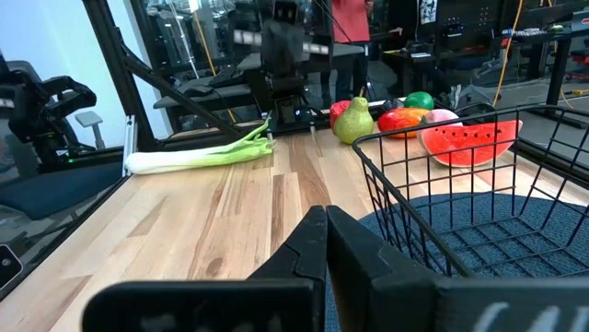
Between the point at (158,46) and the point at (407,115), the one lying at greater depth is the point at (158,46).
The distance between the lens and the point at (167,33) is 3.379 meters.
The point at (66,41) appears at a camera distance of 2.221 meters.
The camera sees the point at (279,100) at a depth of 0.731 meters.
